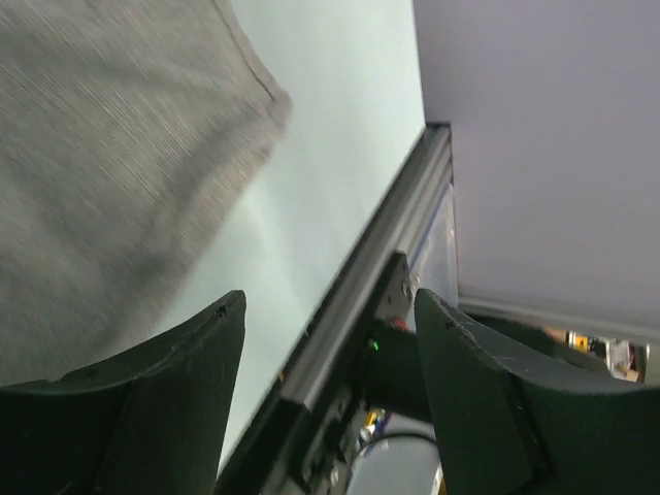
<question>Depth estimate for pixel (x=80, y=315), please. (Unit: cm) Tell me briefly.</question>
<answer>Relative to the camera, pixel (x=80, y=315) sits at a depth of 11.9 centimeters.</answer>
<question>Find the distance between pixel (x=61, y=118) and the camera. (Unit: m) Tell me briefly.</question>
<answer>Pixel (x=61, y=118) lies at roughly 0.108 meters from the camera.</answer>
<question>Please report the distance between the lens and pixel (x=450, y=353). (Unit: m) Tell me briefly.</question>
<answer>The camera is separated from pixel (x=450, y=353) by 0.103 meters.</answer>
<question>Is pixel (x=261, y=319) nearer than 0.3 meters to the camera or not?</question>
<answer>yes</answer>
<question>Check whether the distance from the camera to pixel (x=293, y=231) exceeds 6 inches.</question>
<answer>yes</answer>
